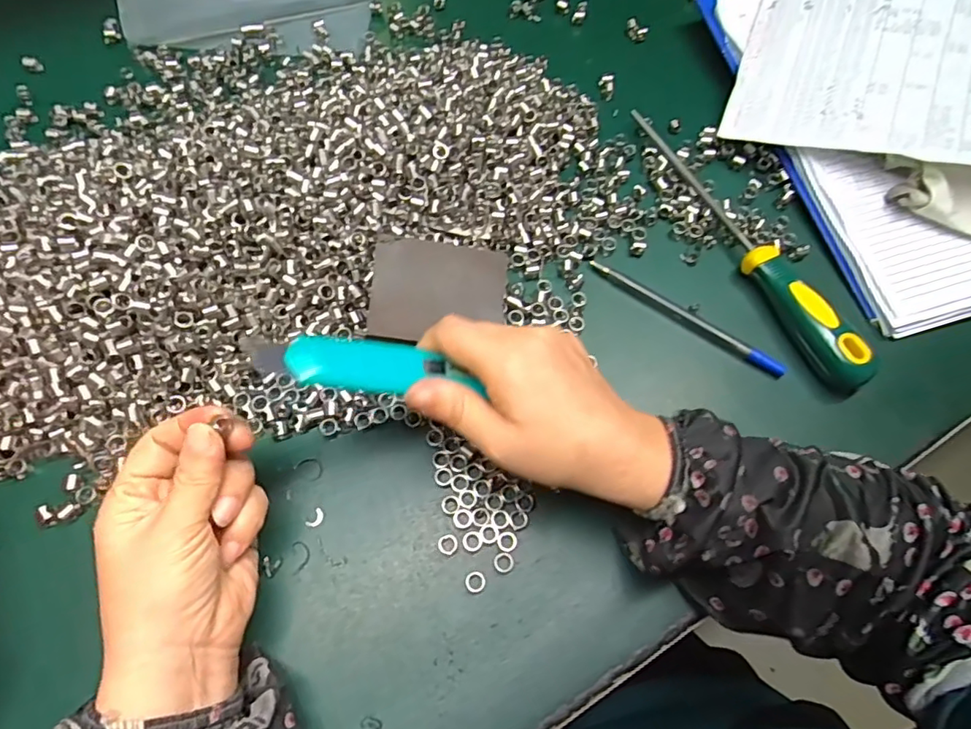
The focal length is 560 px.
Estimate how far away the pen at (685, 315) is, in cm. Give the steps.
Edges: (587, 262), (785, 374)
Physical size across the view ≈ 15.2 cm
Size in the image = √((785 − 587)² + (374 − 262)²) = 227 px
Depth = focal length × physical size ÷ size in the image = 560 × 15.2 ÷ 227 = 37.5 cm
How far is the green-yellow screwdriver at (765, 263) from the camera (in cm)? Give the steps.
Edges: (631, 115), (876, 374)
Physical size across the view ≈ 24.2 cm
Size in the image = √((876 − 631)² + (374 − 115)²) = 357 px
Depth = focal length × physical size ÷ size in the image = 560 × 24.2 ÷ 357 = 38.0 cm
